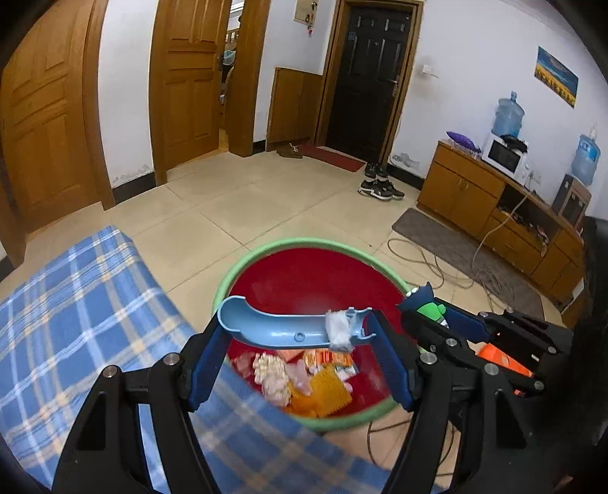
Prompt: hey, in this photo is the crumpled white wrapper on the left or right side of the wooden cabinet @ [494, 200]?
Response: left

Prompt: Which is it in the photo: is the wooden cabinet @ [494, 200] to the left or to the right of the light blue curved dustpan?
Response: right

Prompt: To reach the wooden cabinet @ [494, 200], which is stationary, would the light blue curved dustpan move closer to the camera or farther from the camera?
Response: farther

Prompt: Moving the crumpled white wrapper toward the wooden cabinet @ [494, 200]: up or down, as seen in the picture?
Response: up

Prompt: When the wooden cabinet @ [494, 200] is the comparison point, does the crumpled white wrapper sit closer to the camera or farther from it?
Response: closer

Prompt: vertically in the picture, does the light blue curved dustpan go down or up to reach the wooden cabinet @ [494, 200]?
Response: up

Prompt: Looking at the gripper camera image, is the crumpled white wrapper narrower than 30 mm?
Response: Yes

